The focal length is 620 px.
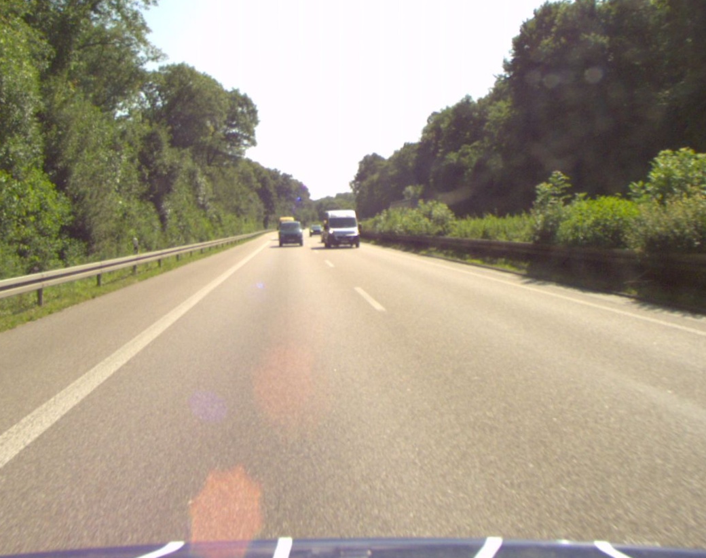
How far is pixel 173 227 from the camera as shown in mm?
36834

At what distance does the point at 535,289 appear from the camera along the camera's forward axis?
1459cm

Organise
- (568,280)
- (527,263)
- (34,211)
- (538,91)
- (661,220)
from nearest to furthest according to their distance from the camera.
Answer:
1. (661,220)
2. (568,280)
3. (34,211)
4. (527,263)
5. (538,91)

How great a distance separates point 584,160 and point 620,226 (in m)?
45.1

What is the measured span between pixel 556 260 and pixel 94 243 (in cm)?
1534

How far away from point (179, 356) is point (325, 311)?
4.15 meters

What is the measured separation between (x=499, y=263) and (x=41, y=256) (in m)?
14.1

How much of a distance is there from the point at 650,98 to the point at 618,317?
43772 millimetres

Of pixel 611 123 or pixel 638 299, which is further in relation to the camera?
pixel 611 123

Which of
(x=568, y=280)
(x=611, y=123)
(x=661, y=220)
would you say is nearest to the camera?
(x=661, y=220)

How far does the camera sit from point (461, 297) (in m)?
13.5

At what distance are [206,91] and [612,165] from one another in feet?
161

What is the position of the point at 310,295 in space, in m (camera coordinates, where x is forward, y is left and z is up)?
(14.39, 1.09, -0.35)

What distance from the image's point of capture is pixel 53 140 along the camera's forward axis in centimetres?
1881

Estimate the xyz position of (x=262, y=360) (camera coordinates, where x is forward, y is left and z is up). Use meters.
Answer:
(7.70, 1.18, -1.00)

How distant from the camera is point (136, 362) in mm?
7667

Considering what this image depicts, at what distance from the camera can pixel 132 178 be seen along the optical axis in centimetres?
2830

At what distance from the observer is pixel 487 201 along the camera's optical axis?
7524cm

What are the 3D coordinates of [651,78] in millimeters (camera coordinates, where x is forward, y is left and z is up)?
(49101, -22400, 15492)

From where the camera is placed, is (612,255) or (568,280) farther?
(568,280)

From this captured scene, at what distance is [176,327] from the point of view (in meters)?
10.3

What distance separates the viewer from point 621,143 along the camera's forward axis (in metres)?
47.2
